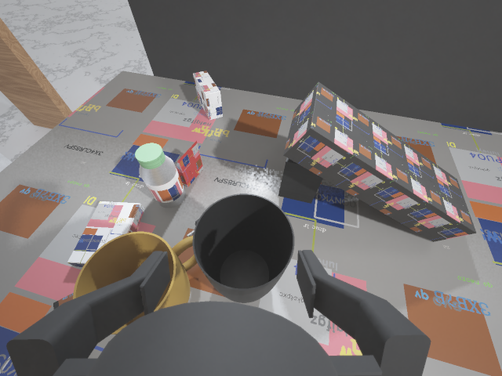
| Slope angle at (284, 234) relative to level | 89 deg |
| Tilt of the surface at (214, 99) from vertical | 0 deg |
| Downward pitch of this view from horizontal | 55 deg |
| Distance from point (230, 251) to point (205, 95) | 278 mm |
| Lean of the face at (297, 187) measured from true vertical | 0 deg |
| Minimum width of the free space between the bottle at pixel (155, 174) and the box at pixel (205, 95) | 162 mm |
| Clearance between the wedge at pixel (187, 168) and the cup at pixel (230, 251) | 120 mm |
